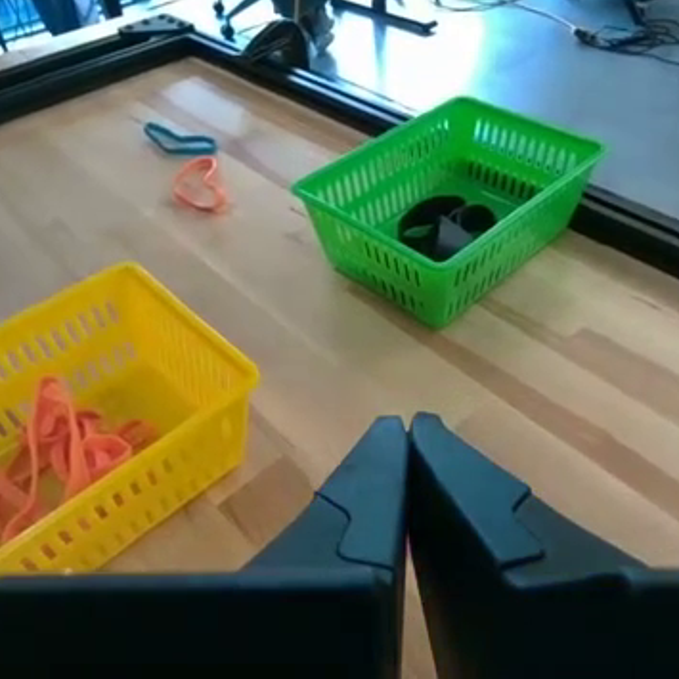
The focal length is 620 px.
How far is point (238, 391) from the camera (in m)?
0.241
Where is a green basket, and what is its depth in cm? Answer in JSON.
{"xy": [479, 153], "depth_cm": 41.7}
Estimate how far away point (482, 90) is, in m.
2.451
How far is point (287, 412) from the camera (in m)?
0.304
